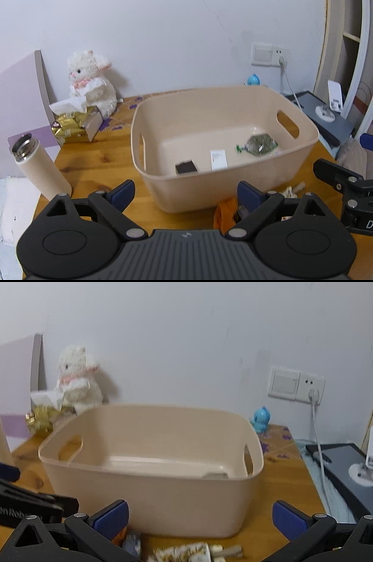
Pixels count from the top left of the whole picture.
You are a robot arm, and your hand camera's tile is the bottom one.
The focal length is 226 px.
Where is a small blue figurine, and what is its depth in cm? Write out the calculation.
Pixel: (261, 419)
Edges: (256, 410), (266, 429)
Size in pixels = sqrt((266 - 256)**2 + (429 - 410)**2) = 21 px
Real size ~ 6.0 cm
Depth = focal length * real size / size in pixels = 226 * 6.0 / 21 = 64.6 cm
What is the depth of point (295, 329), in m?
0.533
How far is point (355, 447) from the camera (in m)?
0.637
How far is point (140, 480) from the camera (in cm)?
22.7
